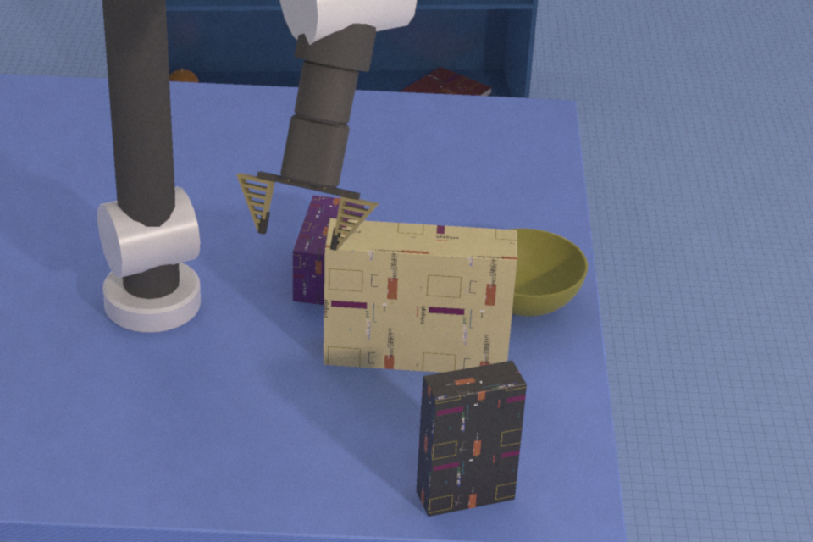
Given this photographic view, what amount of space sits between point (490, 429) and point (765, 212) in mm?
1873

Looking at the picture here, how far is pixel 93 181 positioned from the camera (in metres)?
2.288

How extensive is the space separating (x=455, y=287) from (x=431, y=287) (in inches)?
1.06

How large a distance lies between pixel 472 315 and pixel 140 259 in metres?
0.393

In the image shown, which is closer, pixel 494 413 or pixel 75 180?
pixel 494 413

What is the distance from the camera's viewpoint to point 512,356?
6.604 feet

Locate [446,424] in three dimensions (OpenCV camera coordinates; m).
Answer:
(0.041, 0.156, 1.715)

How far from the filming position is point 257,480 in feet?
5.973

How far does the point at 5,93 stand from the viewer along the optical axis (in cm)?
247.1

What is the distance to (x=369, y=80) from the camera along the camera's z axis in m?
3.837

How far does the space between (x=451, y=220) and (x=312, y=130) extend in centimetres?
75.3

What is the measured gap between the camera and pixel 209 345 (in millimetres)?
2008

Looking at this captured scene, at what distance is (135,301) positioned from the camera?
6.612 ft

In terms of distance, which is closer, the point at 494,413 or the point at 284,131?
the point at 494,413

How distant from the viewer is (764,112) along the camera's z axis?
3.812 metres

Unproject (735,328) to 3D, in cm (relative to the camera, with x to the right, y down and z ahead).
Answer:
(61.4, 10.7, 314.8)

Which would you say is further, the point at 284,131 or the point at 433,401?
the point at 284,131
